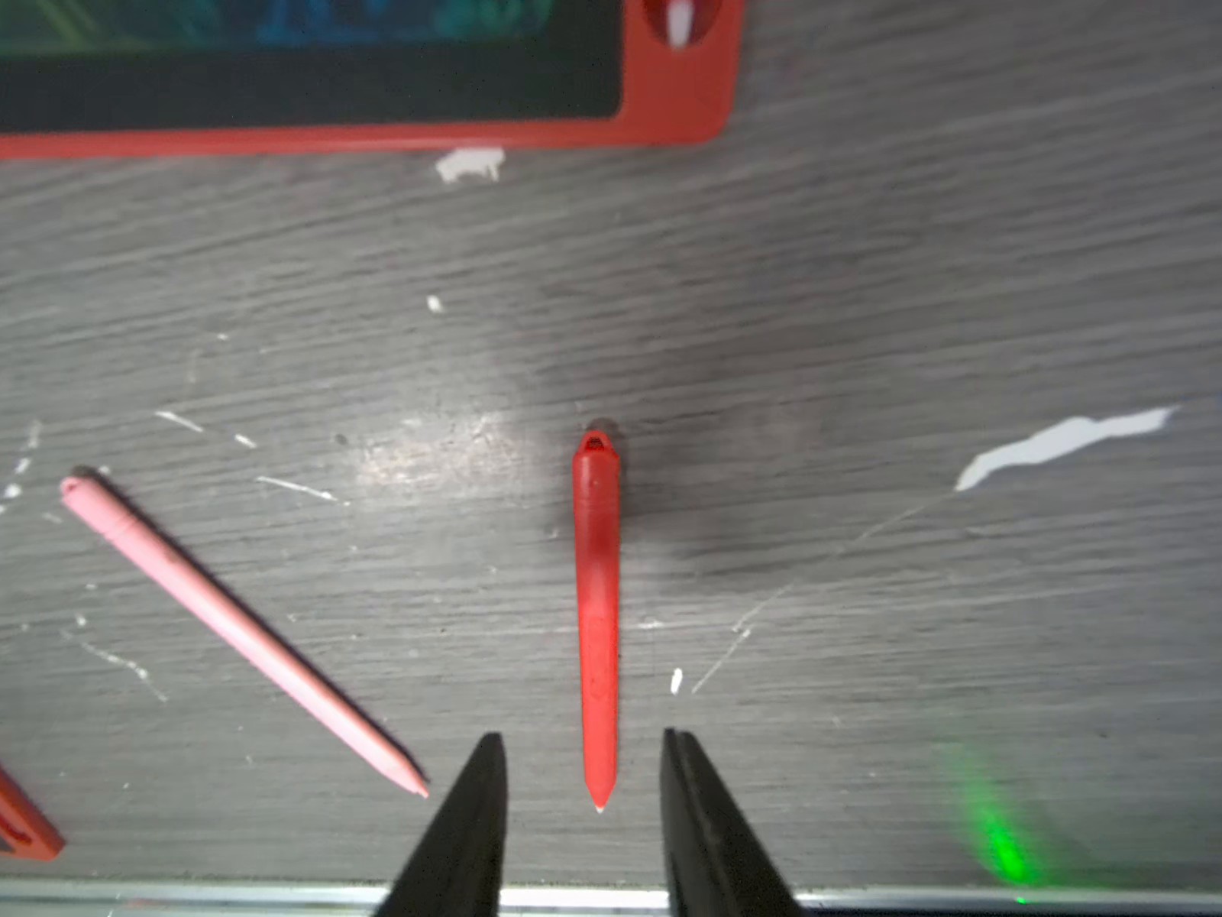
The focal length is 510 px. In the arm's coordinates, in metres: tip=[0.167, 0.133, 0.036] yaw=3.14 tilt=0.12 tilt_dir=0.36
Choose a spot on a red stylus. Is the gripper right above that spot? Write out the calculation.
Red stylus: pixel (599, 618)
Spot straight below the gripper: (622, 636)
Error right in the image ≈ -0.005 m
Error up in the image ≈ 0.006 m
Image right, in the arm's axes = (cos(yaw), sin(yaw)) = (cos(3.14), sin(3.14)) = (-1.000, 0.002)
Image up, in the arm's axes = (-sin(yaw), cos(yaw)) = (-0.002, -1.000)
Move = error right * image right + error up * image up = -0.005 * (-1.000, 0.002) + 0.006 * (-0.002, -1.000) = (0.005, -0.006) m
New position = tip + move = (0.167, 0.133) + (0.005, -0.006) = (0.172, 0.127) m
Distance to move = sqrt(0.005^2 + (-0.006)^2) = 0.008 m
Lined up (within 0.02 m)? 0.008 < 0.02, so yes
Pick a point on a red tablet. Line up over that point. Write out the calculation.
Red tablet: pixel (284, 141)
Spot straight below the gripper: (622, 636)
Error right in the image ≈ -0.052 m
Error up in the image ≈ 0.092 m
Image right, in the arm's axes = (cos(yaw), sin(yaw)) = (cos(3.14), sin(3.14)) = (-1.000, 0.002)
Image up, in the arm's axes = (-sin(yaw), cos(yaw)) = (-0.002, -1.000)
Move = error right * image right + error up * image up = -0.052 * (-1.000, 0.002) + 0.092 * (-0.002, -1.000) = (0.052, -0.092) m
New position = tip + move = (0.167, 0.133) + (0.052, -0.092) = (0.219, 0.041) m
Distance to move = sqrt(0.052^2 + (-0.092)^2) = 0.106 m
Lined up before moving (within 0.02 m)? 0.106 >= 0.02, so no
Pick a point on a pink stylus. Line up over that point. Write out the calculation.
Pink stylus: pixel (237, 626)
Spot straight below the gripper: (622, 636)
Error right in the image ≈ -0.098 m
Error up in the image ≈ -0.008 m
Image right, in the arm's axes = (cos(yaw), sin(yaw)) = (cos(3.14), sin(3.14)) = (-1.000, 0.002)
Image up, in the arm's axes = (-sin(yaw), cos(yaw)) = (-0.002, -1.000)
Move = error right * image right + error up * image up = -0.098 * (-1.000, 0.002) + (-0.008) * (-0.002, -1.000) = (0.098, 0.008) m
New position = tip + move = (0.167, 0.133) + (0.098, 0.008) = (0.265, 0.141) m
Distance to move = sqrt(0.098^2 + 0.008^2) = 0.098 m
Lined up before moving (within 0.02 m)? 0.098 >= 0.02, so no
